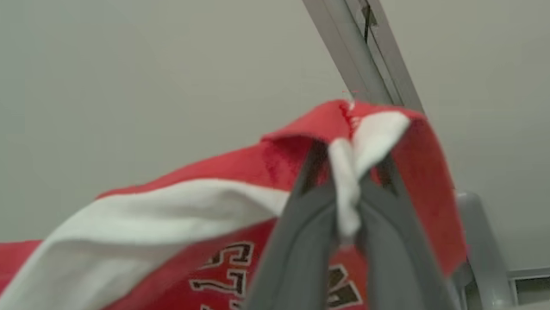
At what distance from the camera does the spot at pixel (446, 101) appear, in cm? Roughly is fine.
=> About 39 centimeters
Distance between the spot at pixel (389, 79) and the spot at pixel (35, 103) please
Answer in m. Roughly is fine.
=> About 0.41 meters
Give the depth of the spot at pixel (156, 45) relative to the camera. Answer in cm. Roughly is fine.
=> About 45 centimeters
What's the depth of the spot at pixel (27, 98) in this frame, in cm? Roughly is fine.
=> About 54 centimeters
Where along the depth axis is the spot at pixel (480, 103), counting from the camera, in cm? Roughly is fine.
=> About 38 centimeters
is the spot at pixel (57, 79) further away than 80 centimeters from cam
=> No
